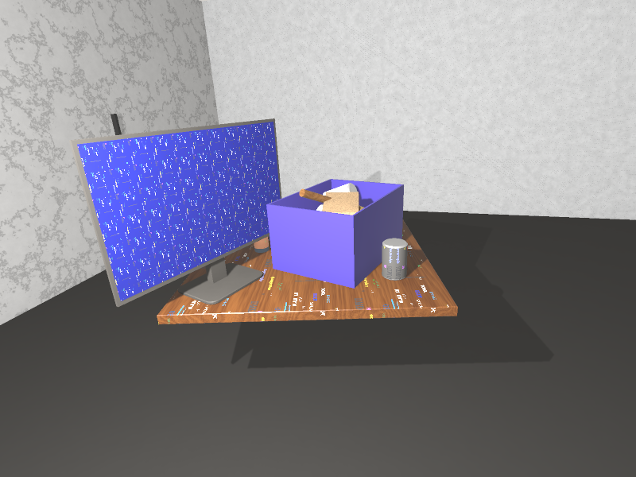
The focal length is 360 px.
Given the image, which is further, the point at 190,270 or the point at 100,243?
the point at 190,270

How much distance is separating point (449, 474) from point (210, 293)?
1133mm

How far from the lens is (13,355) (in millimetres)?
2175

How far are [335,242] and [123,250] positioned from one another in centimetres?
53.6

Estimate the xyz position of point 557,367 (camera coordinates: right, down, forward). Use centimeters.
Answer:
(122.6, 66.1, 186.1)

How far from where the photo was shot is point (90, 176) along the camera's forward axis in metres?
0.76

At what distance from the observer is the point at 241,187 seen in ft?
3.68

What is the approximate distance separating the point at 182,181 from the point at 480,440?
151.7 cm

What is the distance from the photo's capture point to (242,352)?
2097 millimetres

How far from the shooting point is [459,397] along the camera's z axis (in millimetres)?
1709

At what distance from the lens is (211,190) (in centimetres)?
102.8

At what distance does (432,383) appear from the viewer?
180.2 cm

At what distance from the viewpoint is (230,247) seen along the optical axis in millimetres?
1124

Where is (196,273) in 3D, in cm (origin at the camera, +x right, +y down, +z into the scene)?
(-39.9, 11.6, 119.8)

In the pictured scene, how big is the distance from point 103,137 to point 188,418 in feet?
4.54

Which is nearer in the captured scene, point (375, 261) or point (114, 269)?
point (114, 269)

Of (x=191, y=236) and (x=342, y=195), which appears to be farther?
(x=342, y=195)
